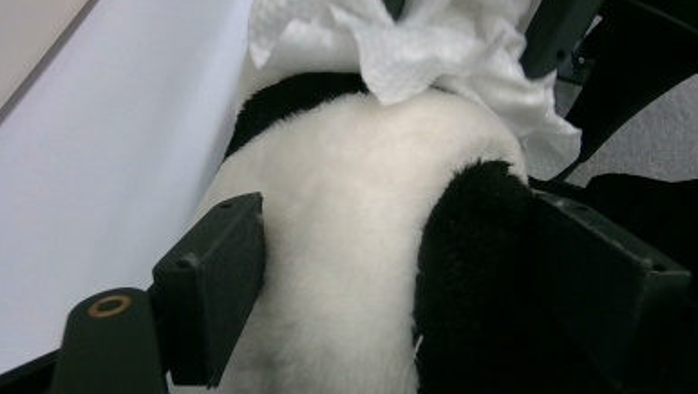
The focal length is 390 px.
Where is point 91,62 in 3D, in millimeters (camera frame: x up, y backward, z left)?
(86, -253, 165)

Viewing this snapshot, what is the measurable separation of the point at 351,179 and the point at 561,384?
7.1cm

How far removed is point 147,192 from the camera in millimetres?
228

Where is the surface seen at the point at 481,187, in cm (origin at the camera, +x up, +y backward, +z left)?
(0.2, -9.5, -3.3)

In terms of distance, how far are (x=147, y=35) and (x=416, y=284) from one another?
26.6 centimetres

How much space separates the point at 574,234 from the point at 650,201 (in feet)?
1.175

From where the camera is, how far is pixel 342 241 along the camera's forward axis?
0.314 ft

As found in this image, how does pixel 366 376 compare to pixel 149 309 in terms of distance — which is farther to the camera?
pixel 366 376

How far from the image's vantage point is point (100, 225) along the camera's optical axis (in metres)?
0.218

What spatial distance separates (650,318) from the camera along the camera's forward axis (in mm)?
65

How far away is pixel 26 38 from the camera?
22.7 cm

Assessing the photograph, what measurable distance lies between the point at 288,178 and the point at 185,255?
4.8 cm

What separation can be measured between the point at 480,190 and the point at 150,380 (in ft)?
0.251

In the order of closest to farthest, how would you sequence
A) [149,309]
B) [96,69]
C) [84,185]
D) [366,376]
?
[149,309], [366,376], [84,185], [96,69]

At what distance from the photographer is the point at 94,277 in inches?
8.17

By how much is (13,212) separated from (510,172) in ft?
0.814

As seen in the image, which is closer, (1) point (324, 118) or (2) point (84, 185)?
(1) point (324, 118)

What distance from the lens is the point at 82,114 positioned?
0.240m

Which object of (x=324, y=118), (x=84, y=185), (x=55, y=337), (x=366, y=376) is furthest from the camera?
(x=84, y=185)

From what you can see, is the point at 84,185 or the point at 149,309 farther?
the point at 84,185

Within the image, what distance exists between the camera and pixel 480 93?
0.131m

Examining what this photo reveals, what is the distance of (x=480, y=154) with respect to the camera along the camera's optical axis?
0.101 meters

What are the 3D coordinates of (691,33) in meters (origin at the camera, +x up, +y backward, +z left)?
(0.137, -0.314, -0.286)
